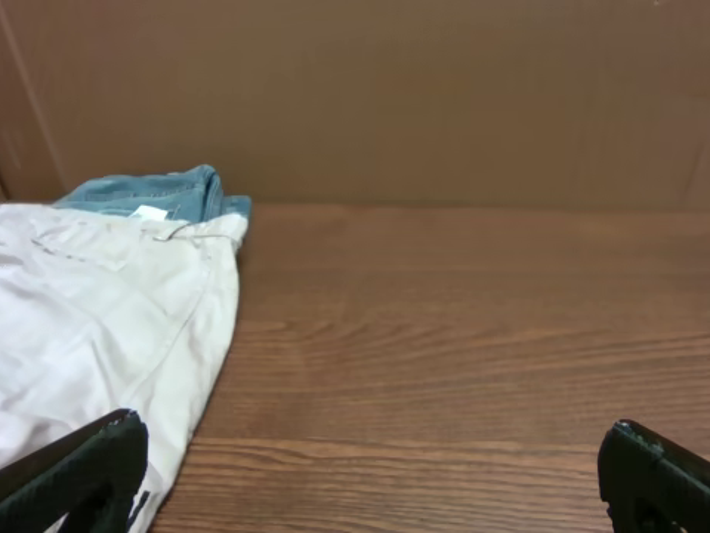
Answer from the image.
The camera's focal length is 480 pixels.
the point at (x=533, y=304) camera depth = 0.429 metres
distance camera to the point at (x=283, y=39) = 0.542 metres
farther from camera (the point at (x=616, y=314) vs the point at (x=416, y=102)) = The point at (x=416, y=102)
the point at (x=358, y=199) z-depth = 0.632 metres
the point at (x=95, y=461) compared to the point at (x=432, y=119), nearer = The point at (x=95, y=461)
